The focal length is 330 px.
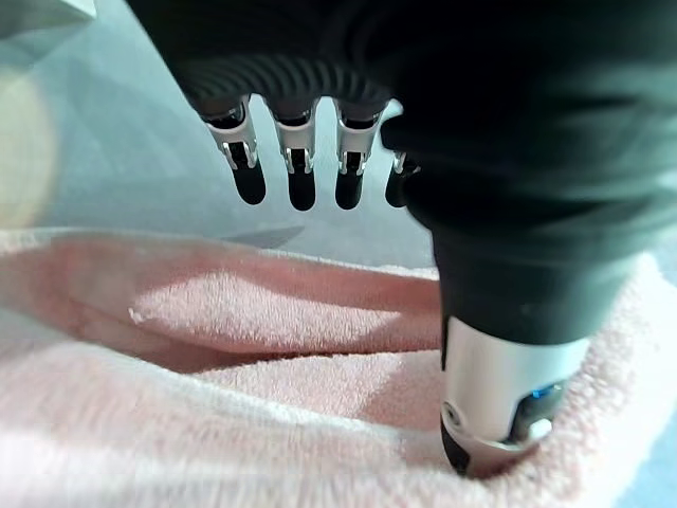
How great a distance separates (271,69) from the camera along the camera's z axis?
69mm

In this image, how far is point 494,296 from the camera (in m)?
0.065

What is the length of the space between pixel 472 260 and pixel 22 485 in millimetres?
194

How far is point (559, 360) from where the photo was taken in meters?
0.072

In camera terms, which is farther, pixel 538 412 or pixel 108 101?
pixel 108 101

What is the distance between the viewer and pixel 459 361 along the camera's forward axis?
8.6cm

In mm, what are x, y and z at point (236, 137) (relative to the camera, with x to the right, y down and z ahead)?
(-44, -55, 132)

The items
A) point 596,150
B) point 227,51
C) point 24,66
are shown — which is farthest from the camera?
point 24,66

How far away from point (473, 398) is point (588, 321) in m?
0.037

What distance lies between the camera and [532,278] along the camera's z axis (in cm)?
5.9

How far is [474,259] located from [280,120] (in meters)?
0.107

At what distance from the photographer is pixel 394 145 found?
64 millimetres

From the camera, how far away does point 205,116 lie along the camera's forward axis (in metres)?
0.112

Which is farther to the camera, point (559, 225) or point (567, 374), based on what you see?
point (567, 374)

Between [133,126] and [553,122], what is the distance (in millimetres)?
200

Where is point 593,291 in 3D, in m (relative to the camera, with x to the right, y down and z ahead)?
(0.045, 0.003, 0.060)

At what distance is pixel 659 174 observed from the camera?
1.84 inches

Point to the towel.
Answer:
[212, 391]
